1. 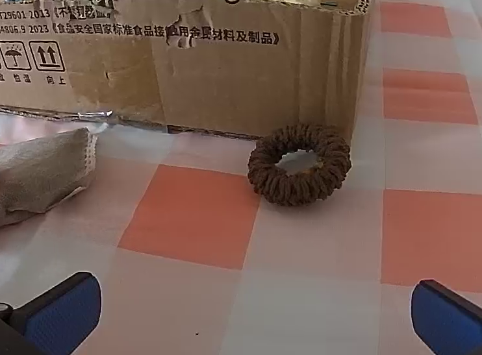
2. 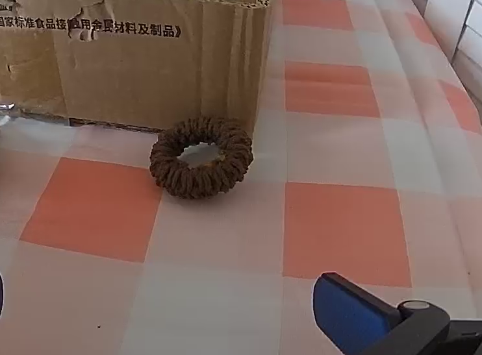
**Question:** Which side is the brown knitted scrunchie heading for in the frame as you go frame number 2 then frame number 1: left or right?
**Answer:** right

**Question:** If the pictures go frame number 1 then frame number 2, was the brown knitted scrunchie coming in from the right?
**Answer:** yes

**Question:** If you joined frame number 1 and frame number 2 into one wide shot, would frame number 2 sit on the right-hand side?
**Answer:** yes

